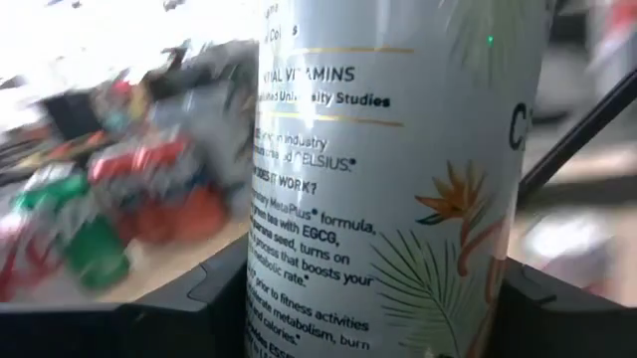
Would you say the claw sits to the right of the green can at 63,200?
yes
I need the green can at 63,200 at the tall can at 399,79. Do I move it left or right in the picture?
right
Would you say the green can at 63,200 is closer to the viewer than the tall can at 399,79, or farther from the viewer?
farther
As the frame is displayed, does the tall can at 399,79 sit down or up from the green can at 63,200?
up
